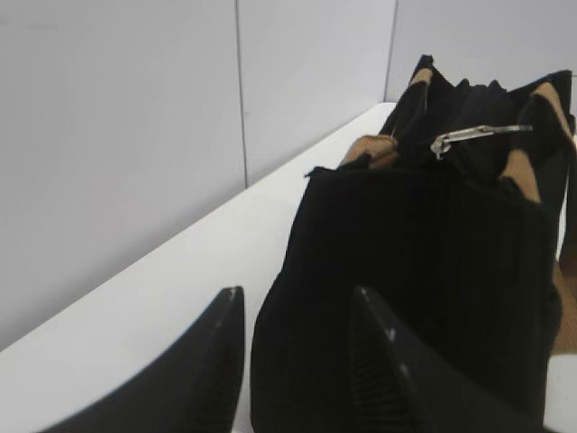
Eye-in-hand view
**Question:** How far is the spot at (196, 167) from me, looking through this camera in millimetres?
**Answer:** 498 mm

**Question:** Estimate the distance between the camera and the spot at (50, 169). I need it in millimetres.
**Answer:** 365 mm

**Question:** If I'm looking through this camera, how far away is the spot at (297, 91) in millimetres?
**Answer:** 611 mm

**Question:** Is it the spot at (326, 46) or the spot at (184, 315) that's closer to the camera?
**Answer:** The spot at (184, 315)

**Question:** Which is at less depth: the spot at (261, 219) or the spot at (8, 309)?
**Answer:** The spot at (8, 309)

